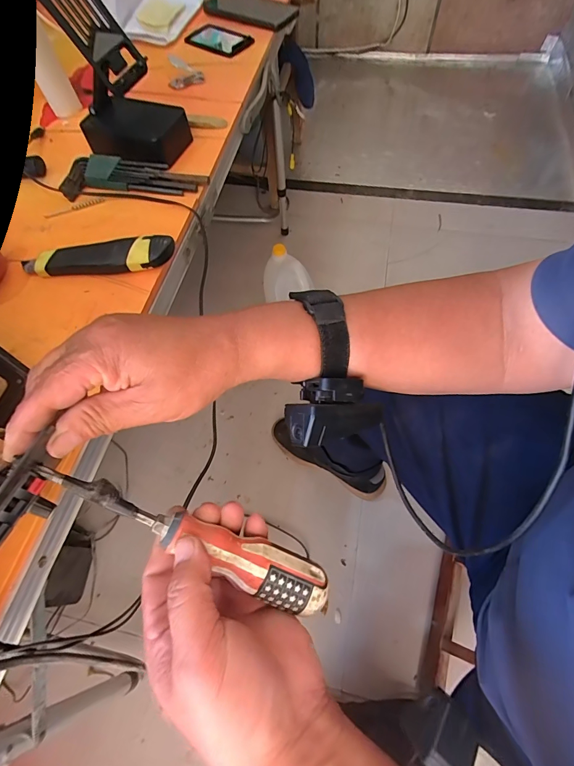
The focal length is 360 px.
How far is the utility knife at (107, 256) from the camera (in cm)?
37.6
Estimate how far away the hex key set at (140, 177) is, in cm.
43.7
